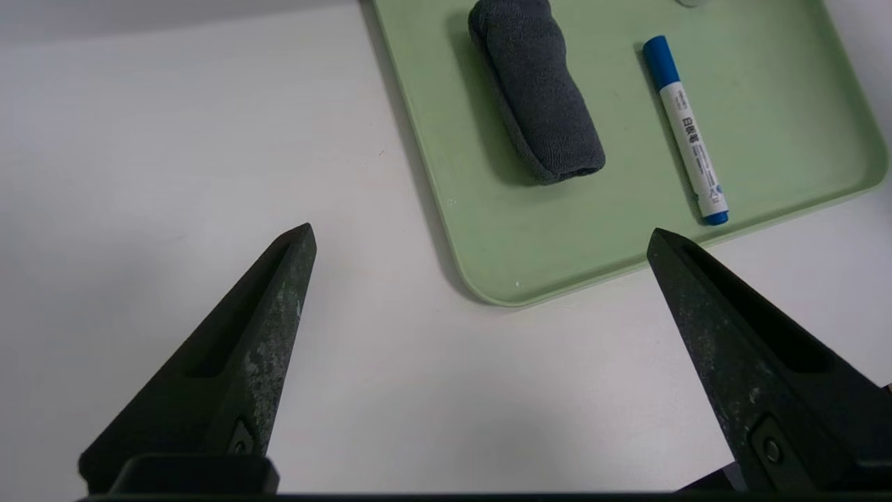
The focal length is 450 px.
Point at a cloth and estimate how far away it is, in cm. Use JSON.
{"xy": [536, 91], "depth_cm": 26.7}
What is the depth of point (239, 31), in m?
0.278
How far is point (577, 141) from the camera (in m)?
0.263
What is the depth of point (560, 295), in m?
0.290
